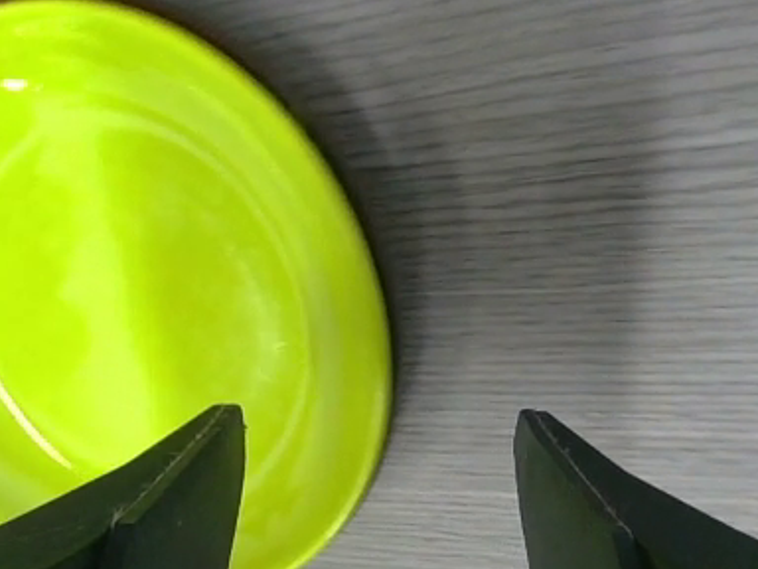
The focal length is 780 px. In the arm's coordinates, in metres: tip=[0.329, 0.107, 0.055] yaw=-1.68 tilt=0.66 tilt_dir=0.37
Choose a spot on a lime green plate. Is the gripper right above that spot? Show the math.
Lime green plate: at (103, 243)
Spot straight below the gripper: (435, 358)
Offset right in the picture ≈ -0.084 m
Offset up in the picture ≈ 0.025 m
Picture right, in the arm's axes = (cos(yaw), sin(yaw)) = (cos(-1.68), sin(-1.68)) = (-0.109, -0.994)
Picture up, in the arm's axes = (-sin(yaw), cos(yaw)) = (0.994, -0.109)
Move = offset right × picture right + offset up × picture up = -0.084 × (-0.109, -0.994) + 0.025 × (0.994, -0.109) = (0.034, 0.081) m
Target = tip + move = (0.329, 0.107) + (0.034, 0.081) = (0.363, 0.188) m
Length of the move = √(0.034² + 0.081²) = 0.088 m
Lined up (within 0.02 m)? 0.088 ≥ 0.02, so no
